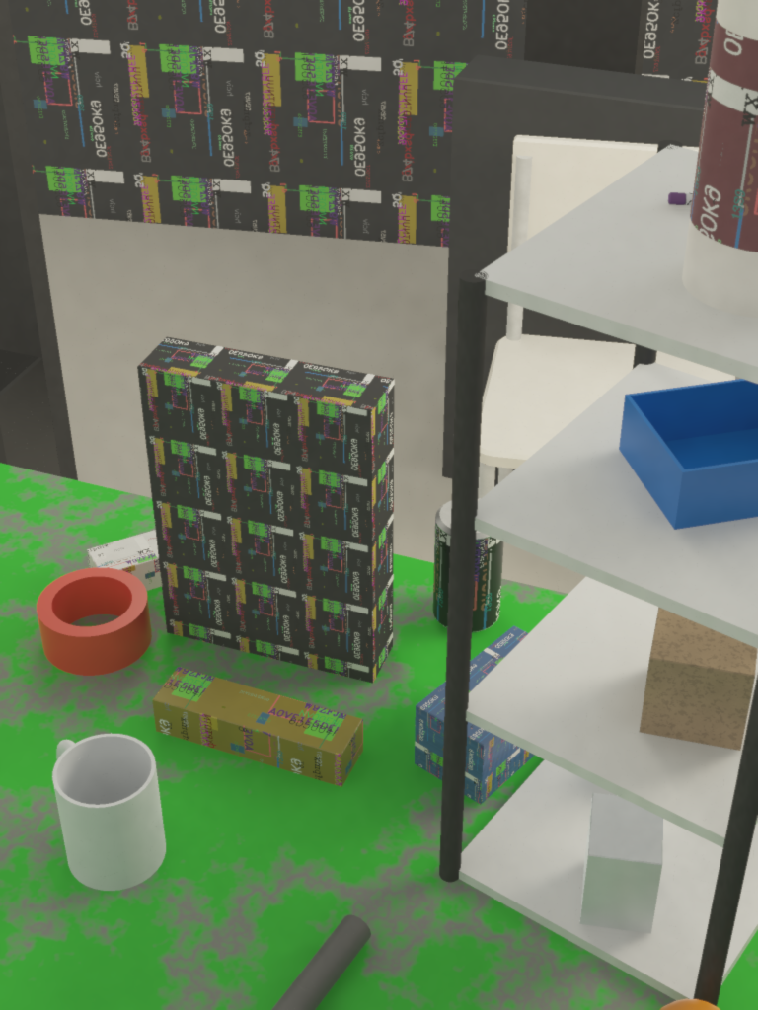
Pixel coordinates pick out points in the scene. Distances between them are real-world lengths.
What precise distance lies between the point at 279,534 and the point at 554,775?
0.320 metres

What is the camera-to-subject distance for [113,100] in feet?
13.355

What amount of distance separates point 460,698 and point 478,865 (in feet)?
0.629

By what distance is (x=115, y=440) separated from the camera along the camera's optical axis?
333.2 cm

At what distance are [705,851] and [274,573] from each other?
0.446m

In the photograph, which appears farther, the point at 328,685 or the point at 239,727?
the point at 328,685

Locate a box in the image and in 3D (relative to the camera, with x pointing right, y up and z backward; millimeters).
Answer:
(697,684), at (221, -124, -1023)

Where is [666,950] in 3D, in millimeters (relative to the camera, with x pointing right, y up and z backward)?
(219, -339, -1121)

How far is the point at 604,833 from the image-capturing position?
3.643 ft

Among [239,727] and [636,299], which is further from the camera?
[239,727]

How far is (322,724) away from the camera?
1.278 meters

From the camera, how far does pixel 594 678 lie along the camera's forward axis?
3.644 ft

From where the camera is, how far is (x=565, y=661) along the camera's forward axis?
1126 millimetres

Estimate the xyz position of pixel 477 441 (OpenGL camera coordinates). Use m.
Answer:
(0.063, 0.041, -0.944)

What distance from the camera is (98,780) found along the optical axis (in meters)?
1.212

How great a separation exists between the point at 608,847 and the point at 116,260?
3.240 metres

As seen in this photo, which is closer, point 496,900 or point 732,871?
point 732,871

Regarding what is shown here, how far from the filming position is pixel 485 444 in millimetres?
2477
